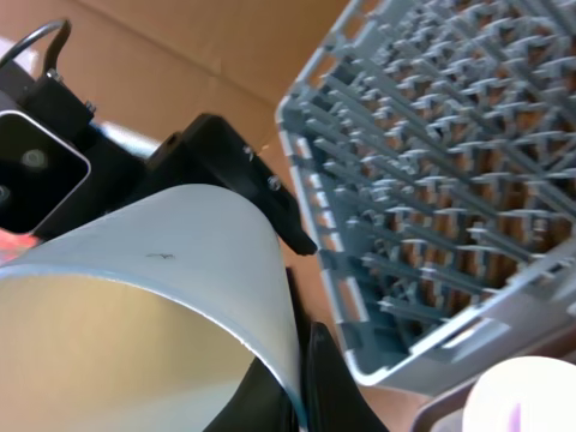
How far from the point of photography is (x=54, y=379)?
0.10 meters

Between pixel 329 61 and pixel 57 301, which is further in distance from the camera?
pixel 329 61

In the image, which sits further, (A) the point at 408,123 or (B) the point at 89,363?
(A) the point at 408,123

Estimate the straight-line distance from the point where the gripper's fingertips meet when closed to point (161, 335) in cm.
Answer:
4.9

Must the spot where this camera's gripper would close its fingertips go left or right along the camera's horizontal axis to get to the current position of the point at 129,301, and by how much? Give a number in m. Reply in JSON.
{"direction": "left", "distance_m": 0.050}

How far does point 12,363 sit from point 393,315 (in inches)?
15.33

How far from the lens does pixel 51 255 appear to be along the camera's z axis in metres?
0.06

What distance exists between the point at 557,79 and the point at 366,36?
303mm

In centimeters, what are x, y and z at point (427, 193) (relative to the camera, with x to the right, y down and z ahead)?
(16.7, -2.7, 46.2)

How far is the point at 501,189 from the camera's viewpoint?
38.2cm

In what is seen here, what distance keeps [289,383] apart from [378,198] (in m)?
0.48

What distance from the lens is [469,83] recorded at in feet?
1.50

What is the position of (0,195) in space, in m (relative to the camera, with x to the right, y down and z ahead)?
(-0.109, -0.008, 0.148)

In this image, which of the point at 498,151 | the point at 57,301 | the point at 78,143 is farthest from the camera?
the point at 498,151

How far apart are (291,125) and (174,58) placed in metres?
0.30

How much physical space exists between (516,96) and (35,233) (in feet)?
1.42

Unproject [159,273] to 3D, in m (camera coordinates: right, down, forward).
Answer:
(-0.021, 0.009, 0.064)

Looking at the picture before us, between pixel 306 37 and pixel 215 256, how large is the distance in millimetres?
757

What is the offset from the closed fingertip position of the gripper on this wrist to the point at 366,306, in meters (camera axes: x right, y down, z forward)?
(0.084, 0.064, 0.327)

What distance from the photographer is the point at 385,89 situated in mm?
556

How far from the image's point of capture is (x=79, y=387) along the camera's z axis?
0.335 feet

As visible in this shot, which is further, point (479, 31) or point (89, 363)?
point (479, 31)

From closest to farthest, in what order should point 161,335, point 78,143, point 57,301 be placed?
point 57,301
point 161,335
point 78,143

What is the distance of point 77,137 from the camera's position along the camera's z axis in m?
0.16

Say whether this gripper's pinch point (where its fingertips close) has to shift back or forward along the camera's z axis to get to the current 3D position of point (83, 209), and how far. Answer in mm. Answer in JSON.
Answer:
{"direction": "forward", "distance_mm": 76}

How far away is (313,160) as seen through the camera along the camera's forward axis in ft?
1.95

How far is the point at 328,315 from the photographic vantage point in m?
0.54
